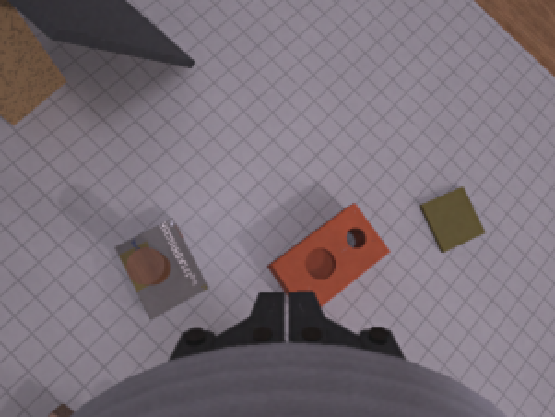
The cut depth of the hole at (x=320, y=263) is 0.009 meters.
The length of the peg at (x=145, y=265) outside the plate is 0.050 meters.
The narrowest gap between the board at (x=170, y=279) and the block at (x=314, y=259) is 0.052 meters.
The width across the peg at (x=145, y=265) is 0.025 meters.
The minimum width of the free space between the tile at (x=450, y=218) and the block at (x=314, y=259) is 0.058 meters.
